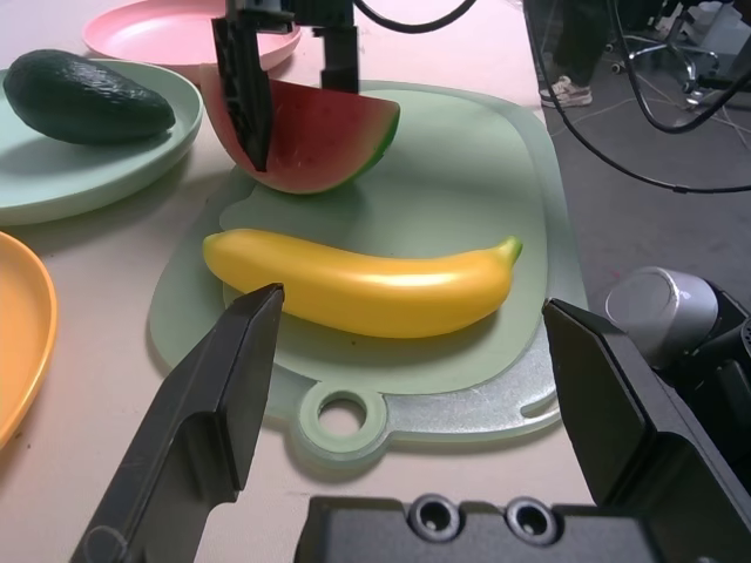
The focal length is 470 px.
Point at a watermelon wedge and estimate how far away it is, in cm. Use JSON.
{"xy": [330, 135], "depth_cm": 25.0}
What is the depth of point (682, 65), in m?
2.779
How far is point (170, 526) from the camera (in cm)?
7.1
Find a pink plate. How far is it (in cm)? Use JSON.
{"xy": [168, 34], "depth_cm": 46.3}
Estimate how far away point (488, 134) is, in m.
0.352
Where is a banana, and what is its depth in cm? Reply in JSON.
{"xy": [371, 296], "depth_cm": 19.0}
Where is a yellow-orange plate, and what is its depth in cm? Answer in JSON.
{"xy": [27, 290], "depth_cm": 21.2}
